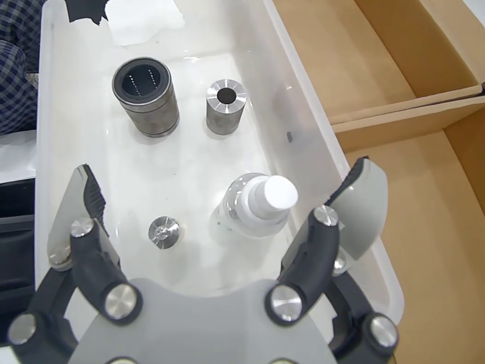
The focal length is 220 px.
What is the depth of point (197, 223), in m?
0.22
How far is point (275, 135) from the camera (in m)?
0.22
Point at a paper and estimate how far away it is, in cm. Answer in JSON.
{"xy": [142, 19], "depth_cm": 22.2}
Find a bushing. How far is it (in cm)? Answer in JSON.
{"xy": [224, 106], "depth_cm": 20.5}
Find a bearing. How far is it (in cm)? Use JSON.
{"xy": [146, 101], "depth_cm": 18.4}
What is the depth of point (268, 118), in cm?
23.2
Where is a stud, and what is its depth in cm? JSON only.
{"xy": [163, 231], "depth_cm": 17.5}
